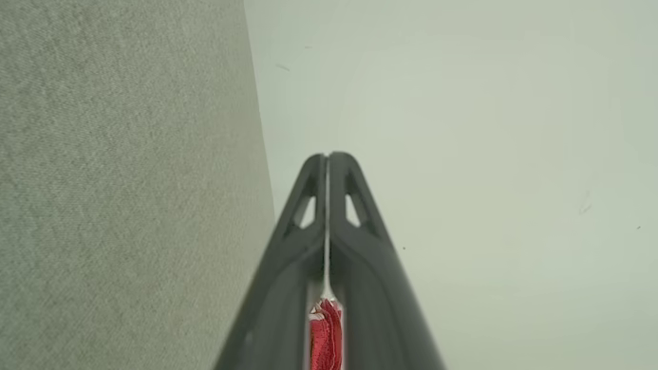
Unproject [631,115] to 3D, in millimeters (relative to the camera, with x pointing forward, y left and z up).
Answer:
(528, -351, 81)

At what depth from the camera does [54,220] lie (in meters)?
0.183

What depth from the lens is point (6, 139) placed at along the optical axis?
15.6cm

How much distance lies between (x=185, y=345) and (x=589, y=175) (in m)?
0.507

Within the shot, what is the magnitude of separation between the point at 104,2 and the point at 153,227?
0.409 ft

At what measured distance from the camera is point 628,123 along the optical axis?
534 mm

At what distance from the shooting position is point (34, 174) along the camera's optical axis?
170 mm

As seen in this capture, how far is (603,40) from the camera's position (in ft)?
1.588

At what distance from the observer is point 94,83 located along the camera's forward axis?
0.202 metres

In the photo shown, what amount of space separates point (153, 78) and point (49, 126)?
0.273 feet

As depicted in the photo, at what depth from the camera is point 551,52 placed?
0.497 m

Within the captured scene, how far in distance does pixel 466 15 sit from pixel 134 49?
37.2 centimetres

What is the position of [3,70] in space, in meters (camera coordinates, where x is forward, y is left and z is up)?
(0.152, 0.112, 0.039)

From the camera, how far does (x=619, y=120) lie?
0.533 metres

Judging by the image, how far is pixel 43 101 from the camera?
17.2 cm

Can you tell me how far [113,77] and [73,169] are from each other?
2.01 inches

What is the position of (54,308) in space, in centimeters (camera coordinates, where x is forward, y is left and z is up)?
(18.7, 11.2, -5.1)
